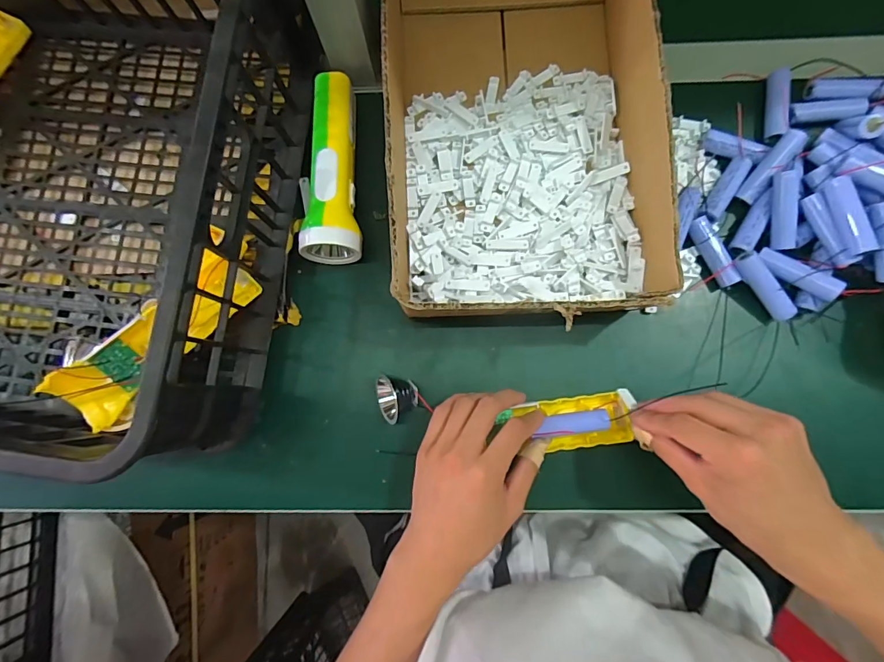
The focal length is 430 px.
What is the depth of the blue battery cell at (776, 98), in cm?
40.3
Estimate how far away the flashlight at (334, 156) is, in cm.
39.1
